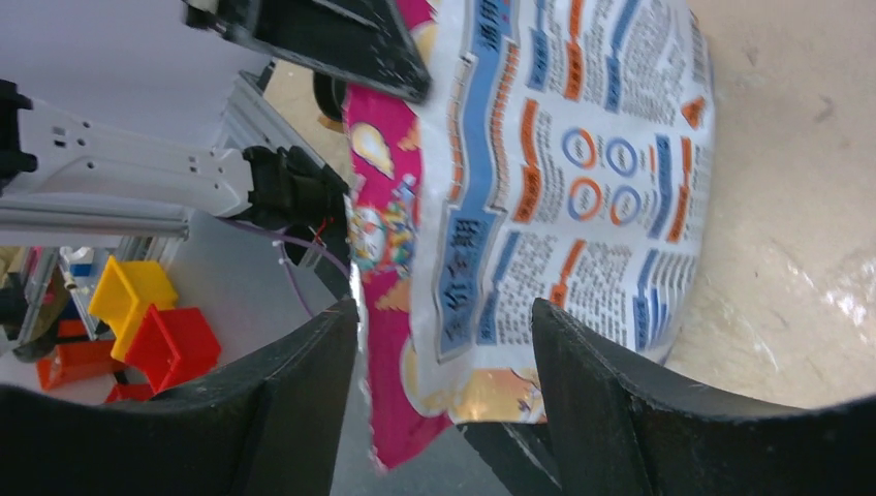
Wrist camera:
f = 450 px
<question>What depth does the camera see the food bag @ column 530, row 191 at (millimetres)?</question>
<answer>Around 238 millimeters</answer>
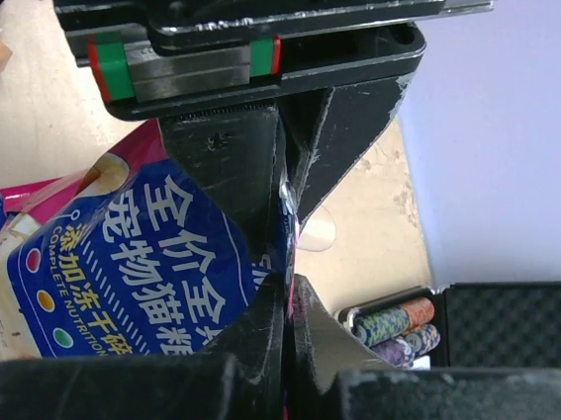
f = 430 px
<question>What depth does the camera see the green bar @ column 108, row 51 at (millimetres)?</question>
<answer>Around 64 millimeters</answer>
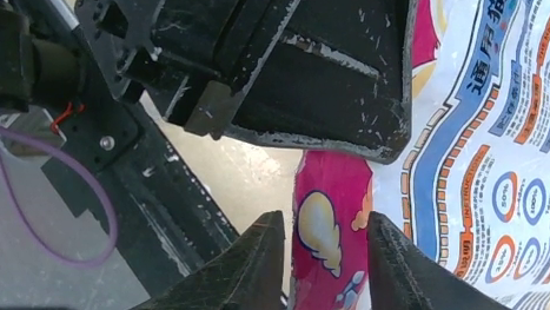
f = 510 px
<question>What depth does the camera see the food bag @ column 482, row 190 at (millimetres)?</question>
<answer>Around 223 millimeters</answer>
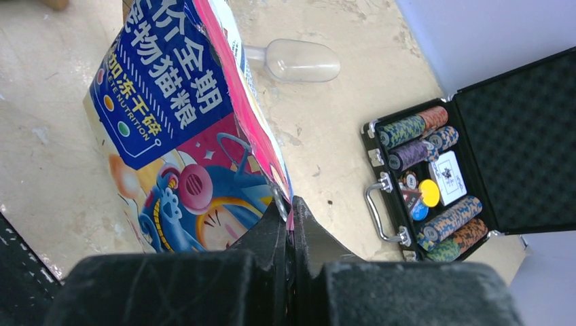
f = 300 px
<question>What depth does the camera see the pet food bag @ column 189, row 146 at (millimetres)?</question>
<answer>Around 176 millimeters</answer>
